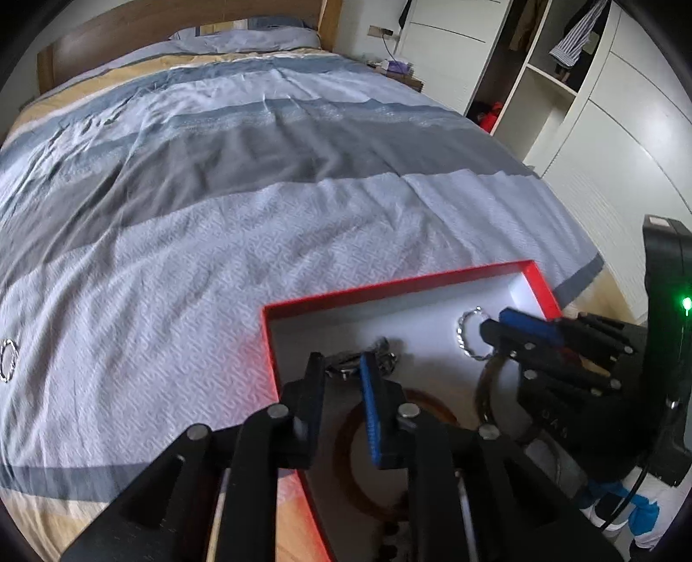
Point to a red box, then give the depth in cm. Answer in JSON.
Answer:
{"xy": [402, 283], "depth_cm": 14.0}

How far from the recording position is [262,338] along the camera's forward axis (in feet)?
0.474

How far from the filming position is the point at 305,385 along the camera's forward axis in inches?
3.46

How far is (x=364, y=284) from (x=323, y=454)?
0.108 meters

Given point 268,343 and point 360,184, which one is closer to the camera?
point 268,343

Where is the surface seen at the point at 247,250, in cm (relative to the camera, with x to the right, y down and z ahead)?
(-6.5, -2.7, 17.2)

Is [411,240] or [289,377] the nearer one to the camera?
[289,377]

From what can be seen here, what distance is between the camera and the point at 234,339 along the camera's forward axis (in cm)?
14.1

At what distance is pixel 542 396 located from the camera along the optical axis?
9.3 centimetres

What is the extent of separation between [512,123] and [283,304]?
1529 millimetres

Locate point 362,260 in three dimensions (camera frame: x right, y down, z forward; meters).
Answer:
(0.014, -0.021, 0.182)

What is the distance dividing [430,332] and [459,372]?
1.33 inches

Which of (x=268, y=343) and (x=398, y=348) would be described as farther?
(x=398, y=348)

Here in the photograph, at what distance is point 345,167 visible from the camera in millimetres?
242

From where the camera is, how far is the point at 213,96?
352 millimetres

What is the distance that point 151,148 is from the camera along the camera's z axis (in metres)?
0.232

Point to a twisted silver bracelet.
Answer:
[465,335]

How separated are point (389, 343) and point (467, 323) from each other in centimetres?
6.5

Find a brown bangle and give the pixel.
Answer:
[346, 440]

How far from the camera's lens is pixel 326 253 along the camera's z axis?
182 millimetres
